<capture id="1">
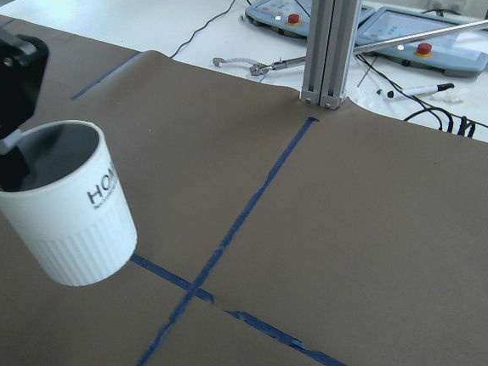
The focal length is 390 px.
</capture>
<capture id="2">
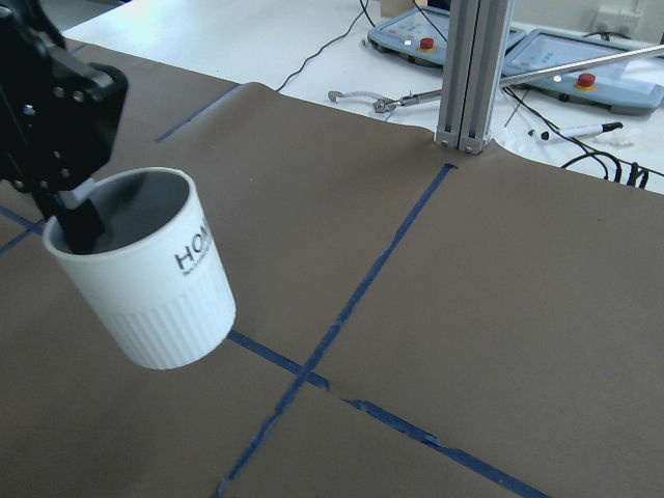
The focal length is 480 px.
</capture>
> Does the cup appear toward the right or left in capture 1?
left
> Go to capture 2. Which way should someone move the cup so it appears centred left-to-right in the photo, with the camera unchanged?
right
